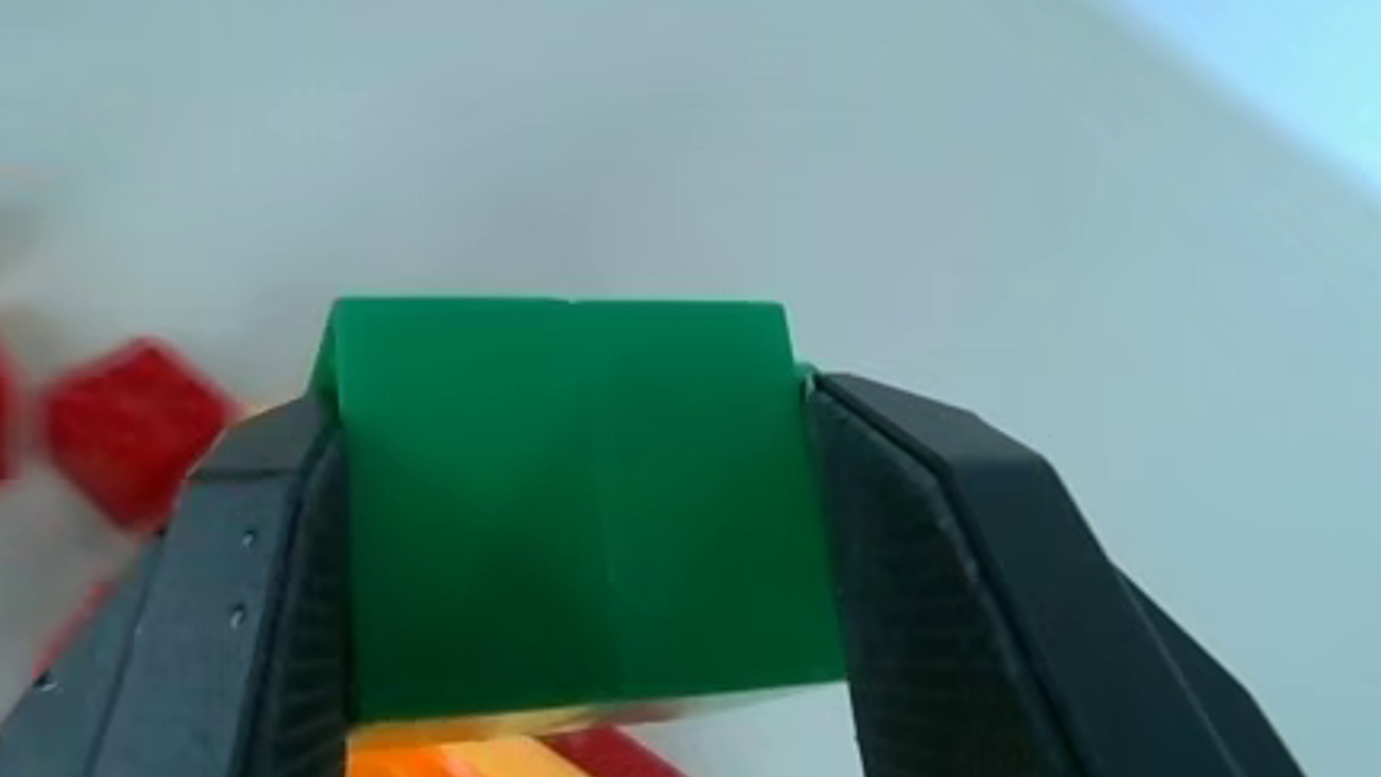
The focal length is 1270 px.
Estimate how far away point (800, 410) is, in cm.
10.1
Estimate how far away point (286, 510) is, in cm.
7.6
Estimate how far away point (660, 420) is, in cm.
9.8
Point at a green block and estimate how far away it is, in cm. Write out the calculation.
Location: (583, 478)
Edges: (560, 303), (594, 701)
Apparent span = sqrt((594 - 560)^2 + (701 - 303)^2) = 399 px
True span ≈ 3.0 cm
Depth = focal length * true span / apparent span = 1270 * 3.0 / 399 = 9.5 cm
